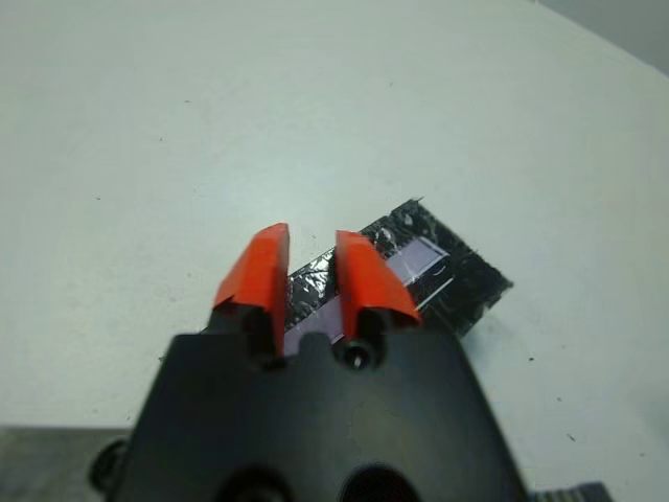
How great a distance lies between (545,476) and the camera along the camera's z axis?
0.122 metres

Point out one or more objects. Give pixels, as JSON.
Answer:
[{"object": "bluish glossy strip", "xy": [417, 259]}]

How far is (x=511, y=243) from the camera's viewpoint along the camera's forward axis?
7.17 inches
